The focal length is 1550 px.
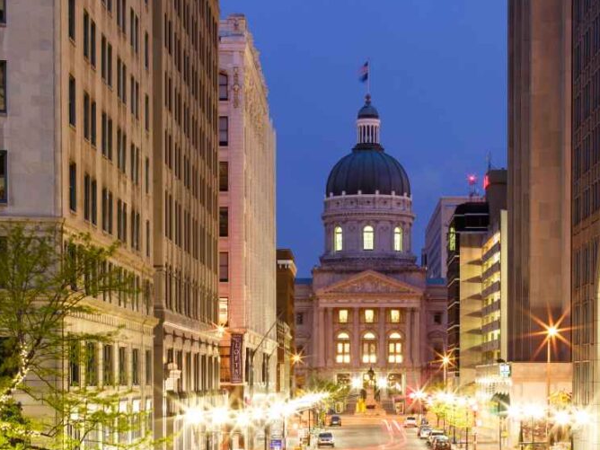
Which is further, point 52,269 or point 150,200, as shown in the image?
point 150,200

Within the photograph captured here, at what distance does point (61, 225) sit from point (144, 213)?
21144 millimetres

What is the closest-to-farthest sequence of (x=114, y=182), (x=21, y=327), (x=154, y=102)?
1. (x=21, y=327)
2. (x=114, y=182)
3. (x=154, y=102)

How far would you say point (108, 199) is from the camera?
6467 centimetres

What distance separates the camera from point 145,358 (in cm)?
7392

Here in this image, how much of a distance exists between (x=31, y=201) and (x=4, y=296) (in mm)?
6074

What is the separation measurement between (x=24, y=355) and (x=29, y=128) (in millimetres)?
10132

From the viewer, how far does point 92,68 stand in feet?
201

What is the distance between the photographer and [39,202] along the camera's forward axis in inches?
2109

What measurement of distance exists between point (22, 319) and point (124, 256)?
64.0ft

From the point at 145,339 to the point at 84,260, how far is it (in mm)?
24429

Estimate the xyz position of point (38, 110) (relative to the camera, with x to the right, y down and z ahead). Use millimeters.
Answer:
(-9001, -3922, 53801)

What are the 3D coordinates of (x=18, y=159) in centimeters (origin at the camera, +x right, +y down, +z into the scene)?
(-964, -224, 5358)

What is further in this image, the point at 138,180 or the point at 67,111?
the point at 138,180

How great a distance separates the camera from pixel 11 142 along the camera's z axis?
53.6 metres

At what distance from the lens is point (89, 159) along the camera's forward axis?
5997 cm

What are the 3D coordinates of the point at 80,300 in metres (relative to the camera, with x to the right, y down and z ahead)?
(-7.48, 2.57, 53.15)

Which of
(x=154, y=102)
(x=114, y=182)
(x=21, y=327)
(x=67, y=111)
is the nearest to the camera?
(x=21, y=327)

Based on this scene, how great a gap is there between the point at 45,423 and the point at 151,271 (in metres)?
28.3

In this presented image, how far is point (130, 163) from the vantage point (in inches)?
2790

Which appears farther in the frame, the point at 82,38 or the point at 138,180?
the point at 138,180

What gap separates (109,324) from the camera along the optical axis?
63210 millimetres

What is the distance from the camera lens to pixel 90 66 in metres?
60.5
